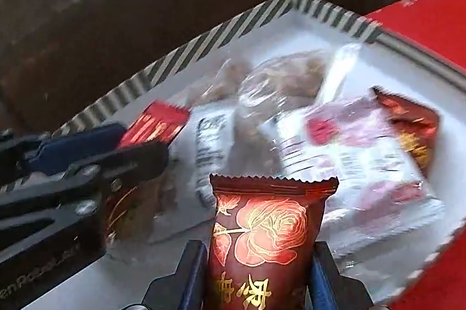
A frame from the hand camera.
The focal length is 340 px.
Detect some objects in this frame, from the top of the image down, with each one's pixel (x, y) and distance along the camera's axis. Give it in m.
clear plastic snack packet: [224, 83]; 0.218 m
clear plastic snack packet: [278, 84]; 0.191 m
dark brown wrapper: [416, 125]; 0.161 m
clear plastic snack packet: [204, 147]; 0.187 m
clear plastic snack packet: [383, 193]; 0.131 m

